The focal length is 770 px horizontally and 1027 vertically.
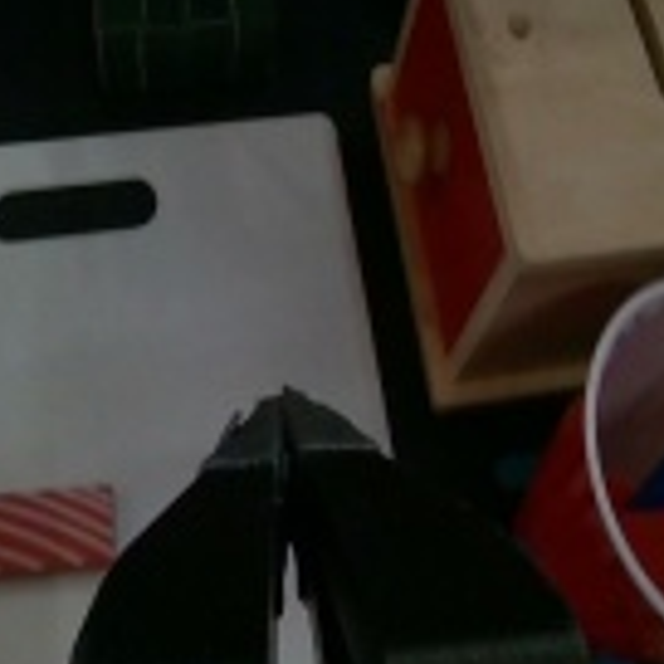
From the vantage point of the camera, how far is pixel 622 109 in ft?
1.007

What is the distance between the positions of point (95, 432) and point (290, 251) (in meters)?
0.118

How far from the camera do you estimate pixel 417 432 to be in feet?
1.204

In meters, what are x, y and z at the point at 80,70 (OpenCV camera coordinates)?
(-0.136, -0.106, 0.404)

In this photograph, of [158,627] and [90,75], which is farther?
[90,75]

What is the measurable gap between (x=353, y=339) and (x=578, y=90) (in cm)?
13.1

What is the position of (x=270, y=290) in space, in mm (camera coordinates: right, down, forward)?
(-31, -15, 377)

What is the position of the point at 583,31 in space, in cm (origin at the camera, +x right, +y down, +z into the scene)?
(10.0, -9.0, 31.8)

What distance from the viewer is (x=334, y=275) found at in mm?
386

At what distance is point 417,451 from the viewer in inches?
14.35

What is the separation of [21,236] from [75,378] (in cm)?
6.5

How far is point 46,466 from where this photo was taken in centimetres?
32.8

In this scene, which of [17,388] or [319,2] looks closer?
[17,388]

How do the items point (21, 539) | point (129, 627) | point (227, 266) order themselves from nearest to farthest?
point (129, 627), point (21, 539), point (227, 266)

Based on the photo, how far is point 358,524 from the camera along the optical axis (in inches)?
3.82

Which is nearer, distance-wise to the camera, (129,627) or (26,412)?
(129,627)

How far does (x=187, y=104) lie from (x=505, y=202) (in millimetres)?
192

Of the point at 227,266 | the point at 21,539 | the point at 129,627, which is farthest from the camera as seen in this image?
the point at 227,266

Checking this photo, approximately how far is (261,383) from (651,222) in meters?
0.171

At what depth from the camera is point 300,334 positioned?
37.3 centimetres

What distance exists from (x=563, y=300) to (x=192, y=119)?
20.4 cm

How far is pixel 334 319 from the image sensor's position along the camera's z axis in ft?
1.240

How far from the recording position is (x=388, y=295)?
1.273ft
